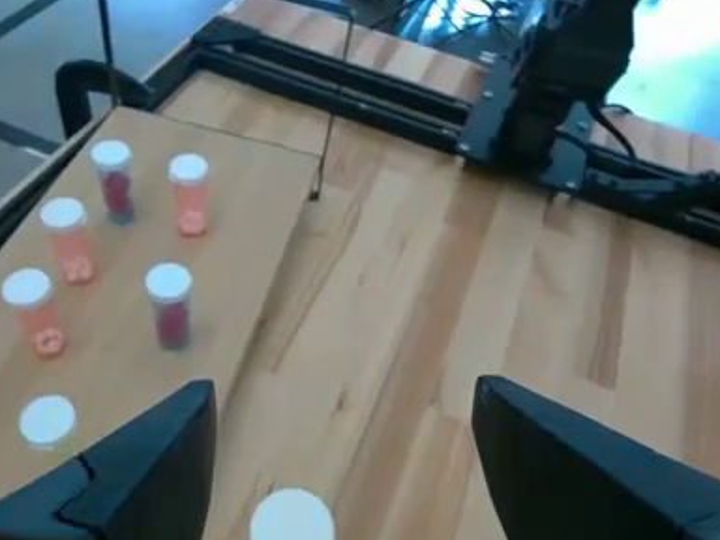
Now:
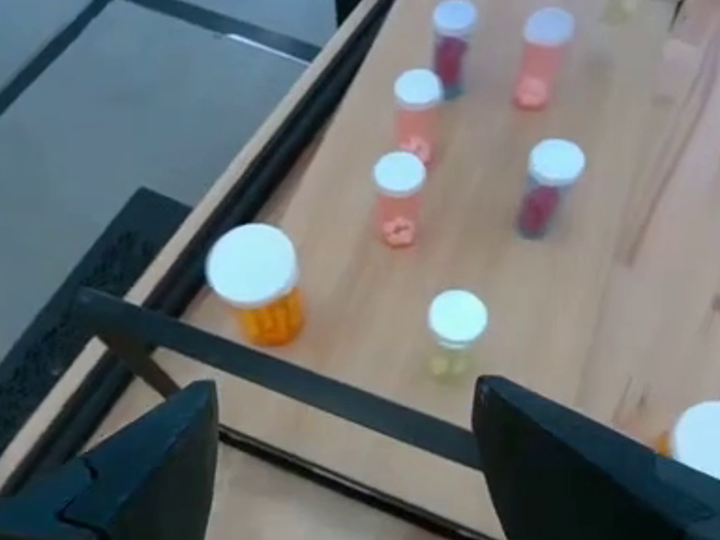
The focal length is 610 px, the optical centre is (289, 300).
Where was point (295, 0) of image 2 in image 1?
hidden
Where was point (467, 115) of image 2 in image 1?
[135, 238]
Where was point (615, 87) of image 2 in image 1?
[264, 220]
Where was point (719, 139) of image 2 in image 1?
[356, 266]
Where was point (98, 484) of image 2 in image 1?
on the gripper
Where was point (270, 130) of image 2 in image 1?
out of view
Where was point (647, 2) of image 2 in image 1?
[299, 155]
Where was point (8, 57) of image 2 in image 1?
out of view
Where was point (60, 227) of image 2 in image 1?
out of view
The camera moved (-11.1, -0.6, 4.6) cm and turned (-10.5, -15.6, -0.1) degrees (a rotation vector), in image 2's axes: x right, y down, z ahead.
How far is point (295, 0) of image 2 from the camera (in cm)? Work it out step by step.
Same point in image 1: hidden, so can't triangulate
Depth by eye ~ 183.2 cm
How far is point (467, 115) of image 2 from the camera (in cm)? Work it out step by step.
Same point in image 1: (135, 238)
Lens distortion: small
Without the rotation = (135, 238) rotated by (10.5, 15.6, 0.1) degrees = (303, 125)
Parallax in x = 303 - 467 = -164 px
Pixels from centre = 303 - 289 = 14 px
Depth = (focal length * move right - pixels from centre * move ahead) / parallax = (610 * (-11.1) - 14 * 4.6) / (-164) = (-6771 - 64.4) / (-164) = -6835.4 / (-164) = 41.7 cm
